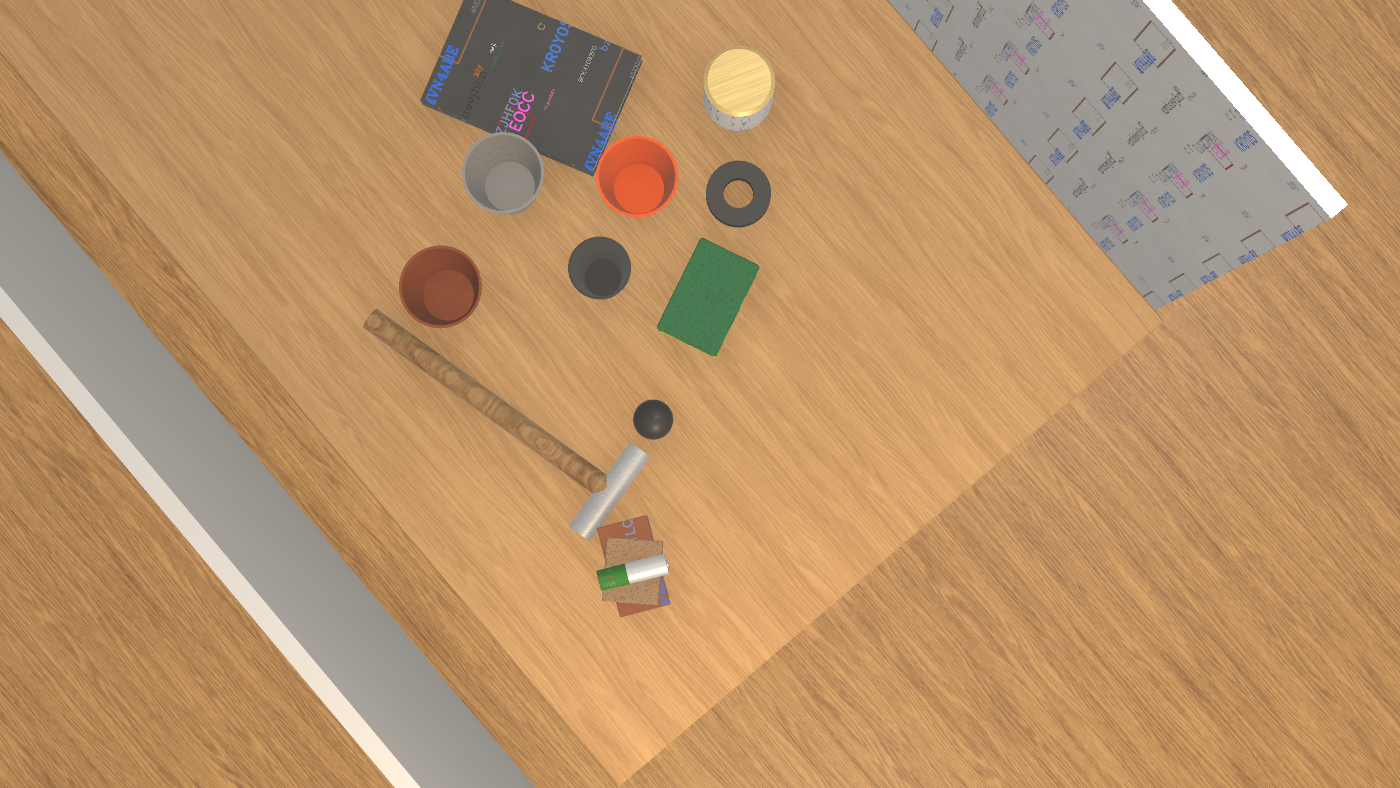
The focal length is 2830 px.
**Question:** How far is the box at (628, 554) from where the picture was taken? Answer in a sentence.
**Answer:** The camera sees the box at (628, 554) at a depth of 284 centimetres.

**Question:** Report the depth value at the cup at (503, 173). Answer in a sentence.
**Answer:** The camera sees the cup at (503, 173) at a depth of 302 centimetres.

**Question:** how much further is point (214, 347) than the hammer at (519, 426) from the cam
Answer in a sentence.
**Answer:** Point (214, 347) is more remote from the camera than the hammer at (519, 426) by 83 centimetres.

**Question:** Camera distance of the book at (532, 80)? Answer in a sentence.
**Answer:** In this image, the depth of the book at (532, 80) is roughly 300 centimetres.

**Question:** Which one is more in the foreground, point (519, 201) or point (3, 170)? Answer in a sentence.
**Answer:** In this photo, of point (519, 201) and point (3, 170), the one closer to the camera is point (519, 201).

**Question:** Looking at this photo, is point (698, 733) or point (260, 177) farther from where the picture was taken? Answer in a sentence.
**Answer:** From the camera's viewpoint, the farther of point (698, 733) and point (260, 177) is point (698, 733).

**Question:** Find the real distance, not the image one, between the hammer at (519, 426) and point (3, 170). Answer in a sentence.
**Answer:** The estimated distance from point (3, 170) to the hammer at (519, 426) is 106 centimetres.

